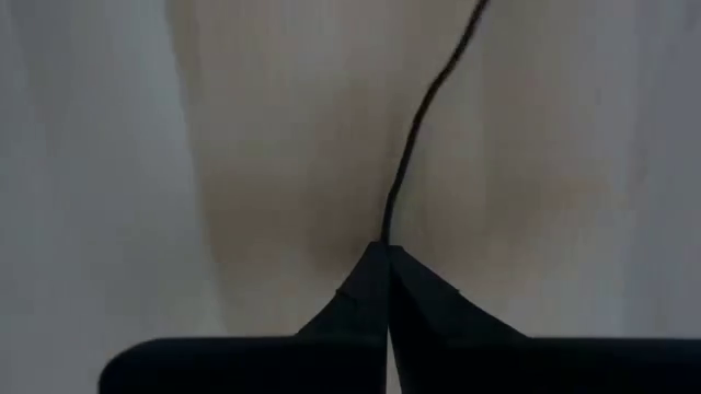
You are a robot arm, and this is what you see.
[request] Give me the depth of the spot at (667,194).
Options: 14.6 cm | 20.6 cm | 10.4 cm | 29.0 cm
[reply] 10.4 cm
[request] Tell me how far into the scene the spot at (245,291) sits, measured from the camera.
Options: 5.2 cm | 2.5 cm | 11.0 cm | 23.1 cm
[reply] 11.0 cm
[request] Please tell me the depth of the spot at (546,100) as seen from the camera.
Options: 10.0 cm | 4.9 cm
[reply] 10.0 cm
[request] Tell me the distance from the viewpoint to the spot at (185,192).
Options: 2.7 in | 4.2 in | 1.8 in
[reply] 4.2 in
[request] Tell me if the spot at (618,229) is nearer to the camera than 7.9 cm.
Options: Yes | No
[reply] No
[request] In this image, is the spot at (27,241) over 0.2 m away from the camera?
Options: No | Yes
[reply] No
